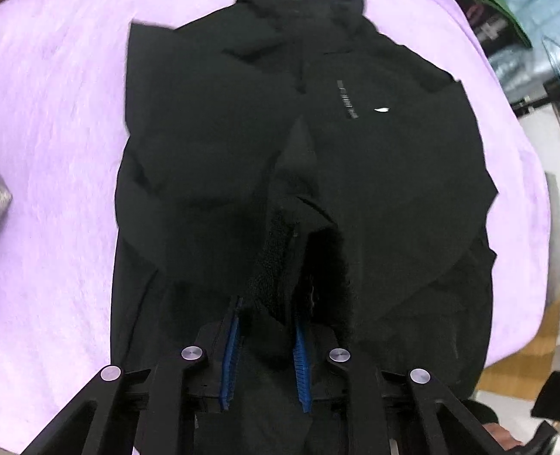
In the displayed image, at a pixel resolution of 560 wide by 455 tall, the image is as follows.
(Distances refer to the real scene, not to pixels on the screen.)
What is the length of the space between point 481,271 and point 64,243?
53.8 cm

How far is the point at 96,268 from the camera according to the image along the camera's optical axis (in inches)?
8.33

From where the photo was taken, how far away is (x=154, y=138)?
0.209 meters

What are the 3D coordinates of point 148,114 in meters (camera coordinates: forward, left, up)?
(0.207, 0.121, 0.108)

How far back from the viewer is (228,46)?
9.39 inches

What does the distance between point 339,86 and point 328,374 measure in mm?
334

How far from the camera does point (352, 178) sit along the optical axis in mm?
251

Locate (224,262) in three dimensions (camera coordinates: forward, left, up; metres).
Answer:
(0.198, 0.043, -0.027)

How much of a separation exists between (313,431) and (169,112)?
0.379 metres

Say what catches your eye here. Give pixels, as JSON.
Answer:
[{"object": "black jacket", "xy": [311, 144]}, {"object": "purple bed", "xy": [45, 144]}]

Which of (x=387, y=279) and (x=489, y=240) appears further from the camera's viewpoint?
(x=489, y=240)

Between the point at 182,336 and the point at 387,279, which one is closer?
the point at 182,336

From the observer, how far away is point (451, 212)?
11.30 inches

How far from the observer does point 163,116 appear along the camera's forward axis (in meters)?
0.209

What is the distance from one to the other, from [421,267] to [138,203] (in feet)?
0.958

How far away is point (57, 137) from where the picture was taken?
21.4 centimetres

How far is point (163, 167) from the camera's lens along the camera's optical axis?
207mm

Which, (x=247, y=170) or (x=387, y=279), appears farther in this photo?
(x=387, y=279)
